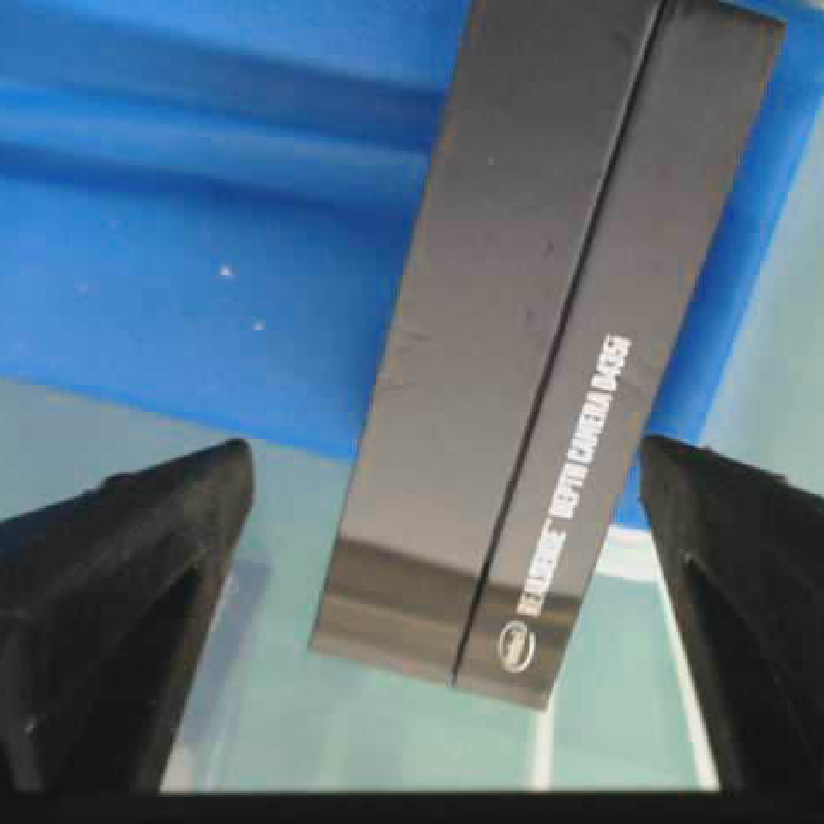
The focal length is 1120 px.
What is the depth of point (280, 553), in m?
0.362
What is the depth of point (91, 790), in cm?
11.4
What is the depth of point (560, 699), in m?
0.378
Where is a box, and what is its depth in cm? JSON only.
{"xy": [545, 327], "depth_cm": 20.6}
